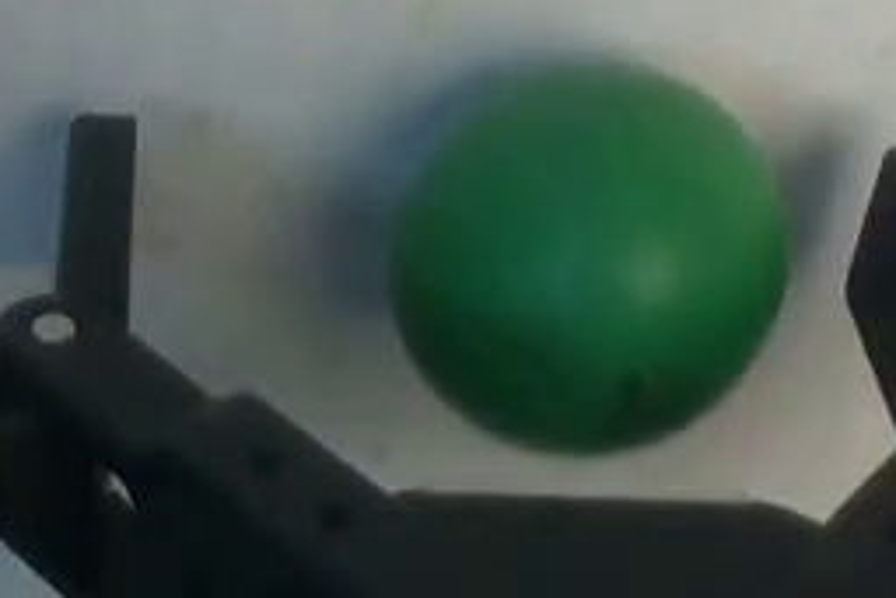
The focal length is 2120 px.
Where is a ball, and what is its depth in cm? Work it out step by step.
Pixel: (589, 257)
Opposite edges: (457, 406), (724, 110)
Size in pixels = sqrt((724 - 457)^2 + (406 - 110)^2) = 399 px
Physical size ≈ 4.2 cm
Distance from the camera = focal length * physical size / size in pixels = 2120 * 4.2 / 399 = 22.3 cm
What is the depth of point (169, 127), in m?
0.245
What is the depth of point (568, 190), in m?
0.218
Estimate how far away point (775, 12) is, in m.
0.239
